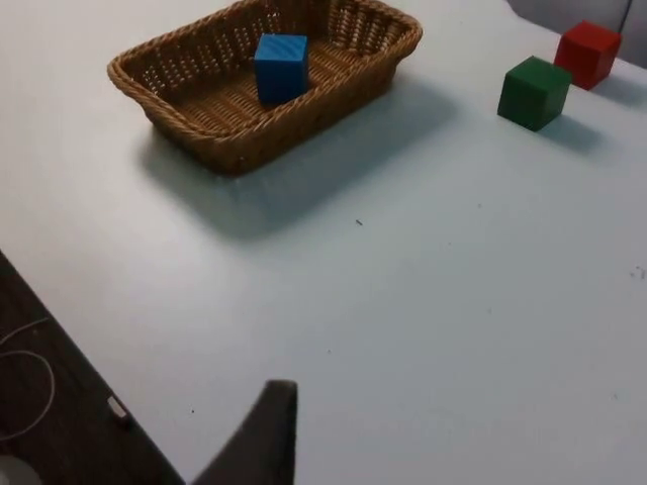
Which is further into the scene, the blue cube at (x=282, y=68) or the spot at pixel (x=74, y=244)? The blue cube at (x=282, y=68).
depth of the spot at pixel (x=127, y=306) 49.1 centimeters.
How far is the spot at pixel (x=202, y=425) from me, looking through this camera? 42.0 centimeters.
